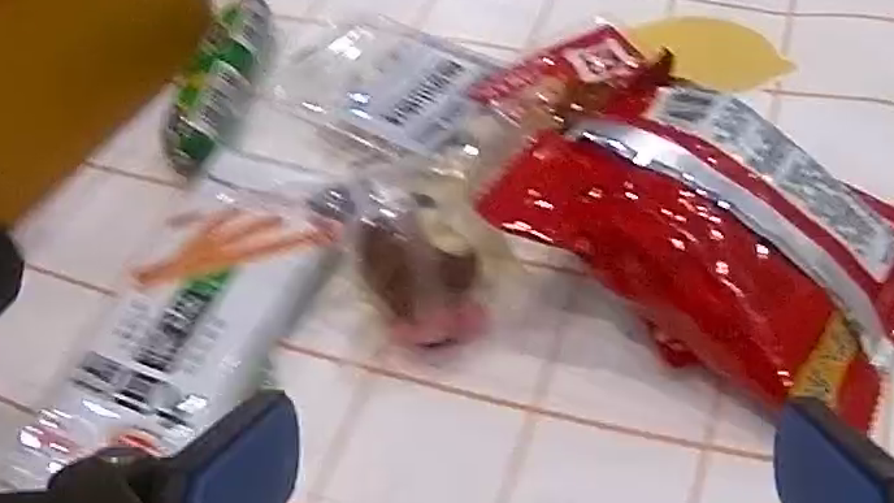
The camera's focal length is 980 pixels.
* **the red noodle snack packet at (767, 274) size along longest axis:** 4.5 inches.
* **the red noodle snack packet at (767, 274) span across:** 2.6 inches.
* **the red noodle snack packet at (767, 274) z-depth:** 9.6 inches.
